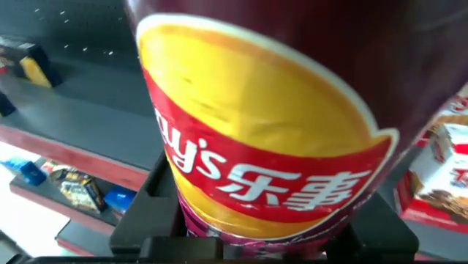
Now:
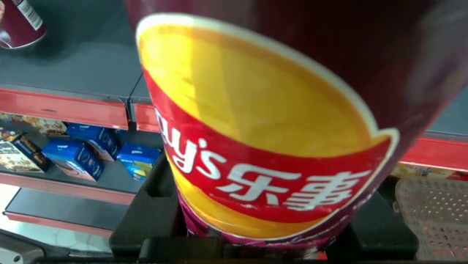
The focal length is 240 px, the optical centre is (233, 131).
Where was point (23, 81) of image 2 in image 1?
[112, 150]
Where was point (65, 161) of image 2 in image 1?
[120, 209]
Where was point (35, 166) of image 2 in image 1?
[94, 207]
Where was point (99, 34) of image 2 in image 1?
hidden
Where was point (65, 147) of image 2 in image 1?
[123, 196]
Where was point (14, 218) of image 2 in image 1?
[62, 244]
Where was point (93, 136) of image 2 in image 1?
hidden
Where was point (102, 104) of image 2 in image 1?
hidden
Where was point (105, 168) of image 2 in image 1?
hidden
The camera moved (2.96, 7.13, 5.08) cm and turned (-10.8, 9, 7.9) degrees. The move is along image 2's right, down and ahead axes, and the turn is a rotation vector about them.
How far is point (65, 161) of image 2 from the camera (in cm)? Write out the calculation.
In image 1: (120, 209)
Lens distortion: small
Without the rotation = (120, 209) rotated by (10.8, -9, -7.9) degrees = (87, 184)
Disparity in y = 184 - 161 = 23 px
Pixels from centre = 184 - 131 = 53 px
Depth = (focal length × move down - pixels from centre × move ahead) / disparity = (240 × 7.13 - 53 × 5.08) / 23 = (1711.2 - 269.24) / 23 = 1441.96 / 23 = 62.7 cm
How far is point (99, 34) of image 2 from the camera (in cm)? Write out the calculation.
In image 1: hidden, so can't triangulate
Estimated depth ≈ 44.8 cm
